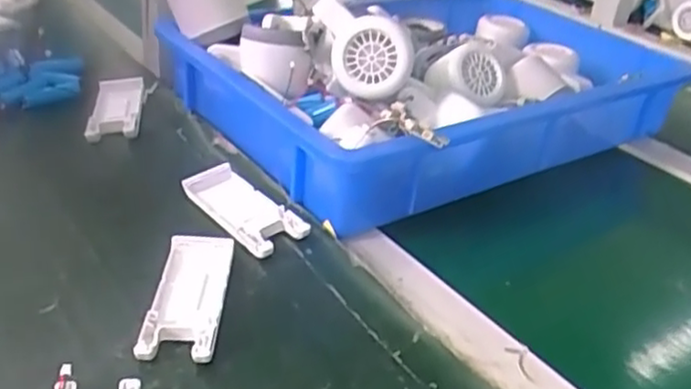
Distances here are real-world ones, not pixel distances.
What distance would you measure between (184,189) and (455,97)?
0.214m

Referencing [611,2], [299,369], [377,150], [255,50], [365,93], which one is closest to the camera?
[299,369]

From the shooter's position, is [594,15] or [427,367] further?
[594,15]

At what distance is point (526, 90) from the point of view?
0.618m

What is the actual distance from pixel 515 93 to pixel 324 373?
33.4cm

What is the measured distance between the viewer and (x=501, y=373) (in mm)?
387

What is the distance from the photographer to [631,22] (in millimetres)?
1065

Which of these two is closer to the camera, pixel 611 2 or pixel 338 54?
pixel 338 54

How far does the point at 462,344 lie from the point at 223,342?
0.137m

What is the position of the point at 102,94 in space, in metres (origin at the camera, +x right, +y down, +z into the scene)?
(-0.219, -0.090, 0.629)

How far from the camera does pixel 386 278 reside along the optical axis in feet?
1.478

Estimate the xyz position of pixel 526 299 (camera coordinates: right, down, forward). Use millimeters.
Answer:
(203, 117, 779)

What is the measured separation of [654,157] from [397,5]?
32.1 cm

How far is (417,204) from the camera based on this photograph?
0.496 metres

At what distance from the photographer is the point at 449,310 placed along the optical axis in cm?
42.3

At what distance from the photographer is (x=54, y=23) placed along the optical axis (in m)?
0.754

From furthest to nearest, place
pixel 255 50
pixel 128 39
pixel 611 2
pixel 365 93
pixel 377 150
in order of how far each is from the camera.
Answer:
pixel 611 2, pixel 128 39, pixel 255 50, pixel 365 93, pixel 377 150

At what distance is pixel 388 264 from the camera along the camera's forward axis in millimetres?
457

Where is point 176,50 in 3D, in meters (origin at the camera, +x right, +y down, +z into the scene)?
(-0.142, -0.121, 0.587)

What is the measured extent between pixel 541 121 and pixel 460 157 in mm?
84

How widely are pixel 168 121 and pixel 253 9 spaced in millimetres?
130

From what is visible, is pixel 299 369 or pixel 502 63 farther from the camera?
pixel 502 63

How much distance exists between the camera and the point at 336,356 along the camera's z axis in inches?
15.16
